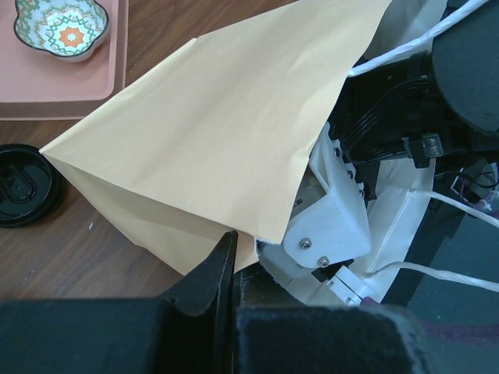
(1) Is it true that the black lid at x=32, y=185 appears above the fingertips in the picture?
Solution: yes
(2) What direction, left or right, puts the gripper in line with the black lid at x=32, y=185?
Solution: left
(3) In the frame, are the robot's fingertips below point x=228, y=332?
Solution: no
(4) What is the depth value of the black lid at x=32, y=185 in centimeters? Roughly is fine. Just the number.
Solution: 33
